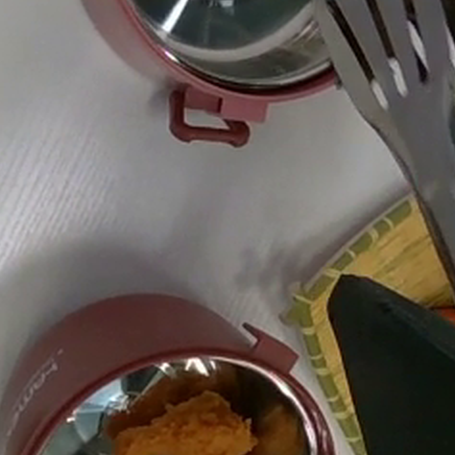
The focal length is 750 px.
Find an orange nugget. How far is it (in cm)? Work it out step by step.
Position in the image: (200, 434)
Opposite edges: (119, 432), (250, 432)
Size in the image = 250 - 119 = 131 px
Physical size: about 6.6 cm
Depth = focal length * physical size / size in the image = 750 * 6.6 / 131 = 37.8 cm
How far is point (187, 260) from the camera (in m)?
0.391
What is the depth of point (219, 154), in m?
0.384
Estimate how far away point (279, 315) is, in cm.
38.1
